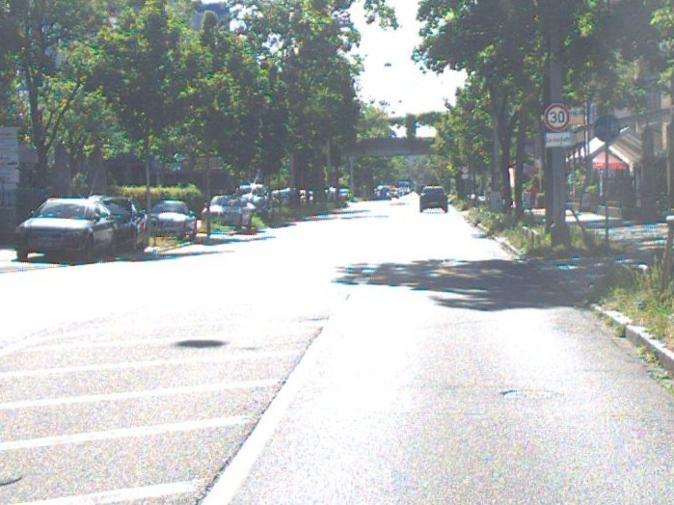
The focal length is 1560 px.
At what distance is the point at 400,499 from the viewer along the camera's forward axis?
7.39 metres

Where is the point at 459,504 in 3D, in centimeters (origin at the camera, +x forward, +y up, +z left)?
(729, -112, -57)

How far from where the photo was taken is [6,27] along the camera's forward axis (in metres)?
61.0

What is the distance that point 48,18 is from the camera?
62.8 metres

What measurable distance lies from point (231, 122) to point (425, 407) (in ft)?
179

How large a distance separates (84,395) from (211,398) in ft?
3.04

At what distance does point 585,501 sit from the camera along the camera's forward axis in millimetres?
7359

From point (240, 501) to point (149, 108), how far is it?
143 feet

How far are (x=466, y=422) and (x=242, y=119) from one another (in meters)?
64.8

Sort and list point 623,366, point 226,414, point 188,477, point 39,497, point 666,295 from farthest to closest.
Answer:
point 666,295 > point 623,366 > point 226,414 > point 188,477 > point 39,497

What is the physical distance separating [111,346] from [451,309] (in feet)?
16.7

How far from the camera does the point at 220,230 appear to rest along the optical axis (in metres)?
62.7

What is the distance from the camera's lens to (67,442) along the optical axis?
9061 mm

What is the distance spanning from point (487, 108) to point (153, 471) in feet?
187

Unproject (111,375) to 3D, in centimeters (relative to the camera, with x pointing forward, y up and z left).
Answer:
(1210, -89, 172)

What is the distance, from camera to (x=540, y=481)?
781 cm

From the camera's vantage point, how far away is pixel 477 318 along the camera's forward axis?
55.1 ft

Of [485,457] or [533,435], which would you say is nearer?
[485,457]

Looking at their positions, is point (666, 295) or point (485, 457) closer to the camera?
point (485, 457)

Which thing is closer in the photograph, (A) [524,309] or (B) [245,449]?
(B) [245,449]

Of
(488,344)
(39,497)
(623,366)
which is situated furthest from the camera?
(488,344)

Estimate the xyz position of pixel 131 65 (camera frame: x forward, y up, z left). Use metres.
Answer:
(49.40, 5.64, 6.45)

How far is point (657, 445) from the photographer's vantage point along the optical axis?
8.80 m
